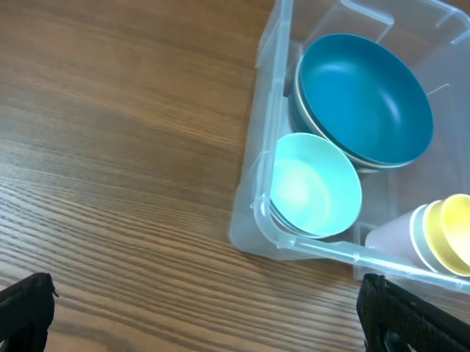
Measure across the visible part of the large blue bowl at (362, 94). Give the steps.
Real size: about 19.3 cm
Edges: (304, 54), (427, 146)
Apparent size = sqrt((427 - 304)^2 + (146 - 54)^2) = 154 px
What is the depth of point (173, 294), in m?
0.33
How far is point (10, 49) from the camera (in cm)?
38.7
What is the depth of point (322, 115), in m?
0.44
